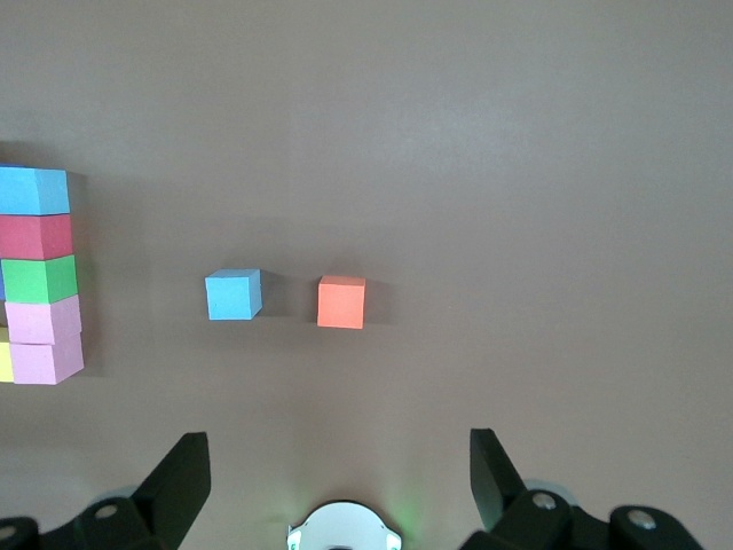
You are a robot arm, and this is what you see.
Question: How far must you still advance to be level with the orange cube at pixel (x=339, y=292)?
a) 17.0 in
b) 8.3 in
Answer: a

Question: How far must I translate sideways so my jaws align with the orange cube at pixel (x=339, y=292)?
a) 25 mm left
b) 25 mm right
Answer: a

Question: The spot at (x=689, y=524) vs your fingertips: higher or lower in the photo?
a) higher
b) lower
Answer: b

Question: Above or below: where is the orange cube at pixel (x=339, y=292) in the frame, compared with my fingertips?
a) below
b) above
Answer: b

